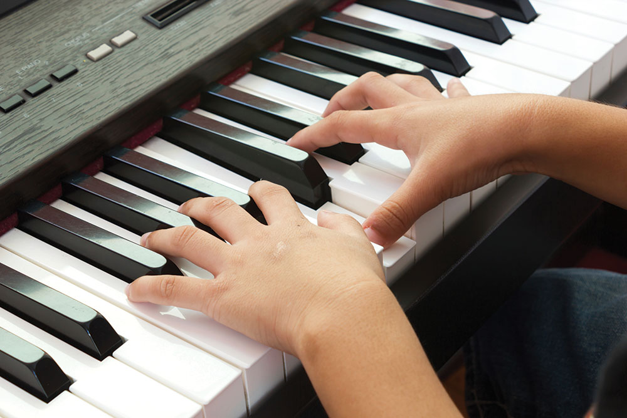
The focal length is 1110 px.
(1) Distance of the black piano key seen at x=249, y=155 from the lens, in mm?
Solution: 534 mm.
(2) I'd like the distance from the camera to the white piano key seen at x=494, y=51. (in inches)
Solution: 23.4 in.
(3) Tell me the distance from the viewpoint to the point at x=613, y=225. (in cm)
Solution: 72.0 cm.
